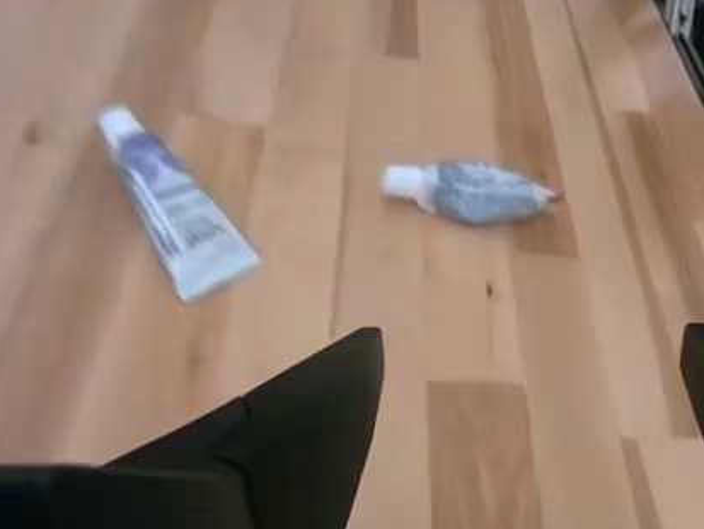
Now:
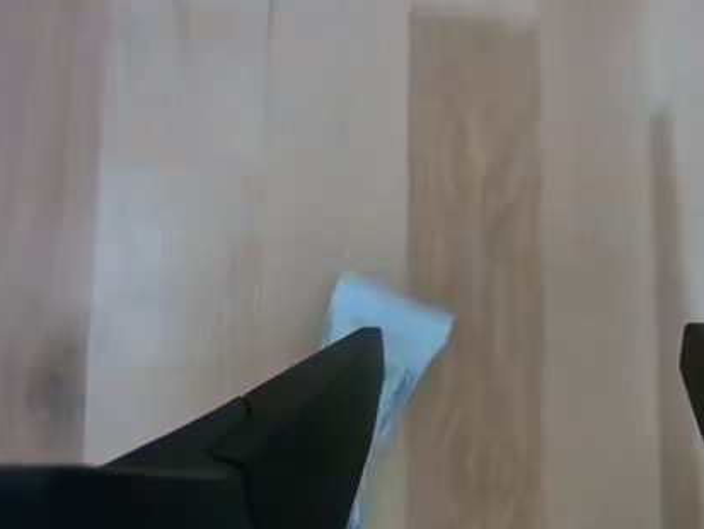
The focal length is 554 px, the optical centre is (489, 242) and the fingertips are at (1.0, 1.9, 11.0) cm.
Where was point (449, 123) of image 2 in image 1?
[462, 467]
